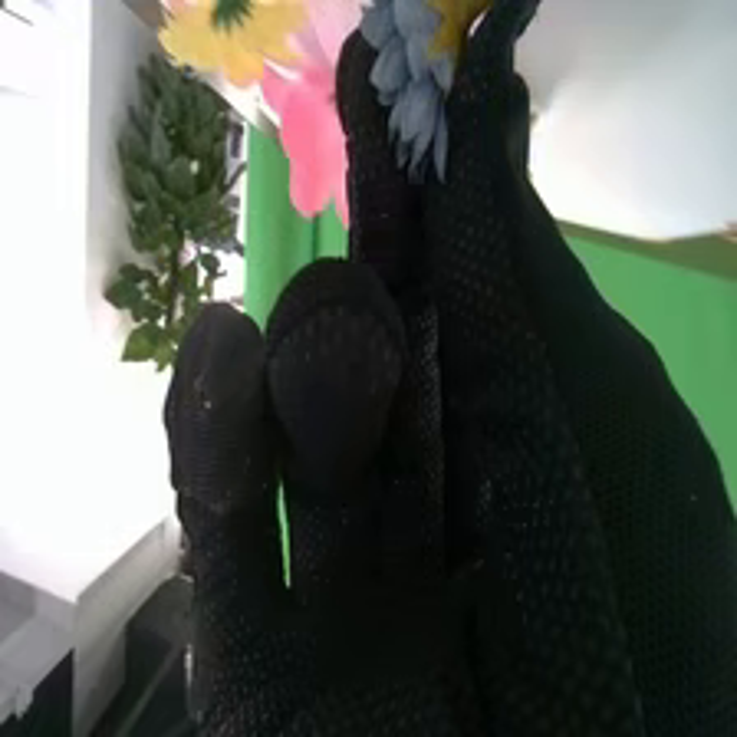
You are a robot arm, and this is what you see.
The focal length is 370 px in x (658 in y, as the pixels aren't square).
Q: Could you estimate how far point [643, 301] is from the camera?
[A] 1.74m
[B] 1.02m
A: B
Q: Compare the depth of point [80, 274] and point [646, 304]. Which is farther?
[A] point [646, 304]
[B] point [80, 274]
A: B
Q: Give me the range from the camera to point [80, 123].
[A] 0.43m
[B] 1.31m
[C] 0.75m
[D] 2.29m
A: D
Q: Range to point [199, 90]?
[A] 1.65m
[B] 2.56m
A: B
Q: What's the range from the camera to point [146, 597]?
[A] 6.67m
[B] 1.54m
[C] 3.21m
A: C
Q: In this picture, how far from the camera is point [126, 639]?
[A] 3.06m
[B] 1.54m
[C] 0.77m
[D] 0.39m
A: A
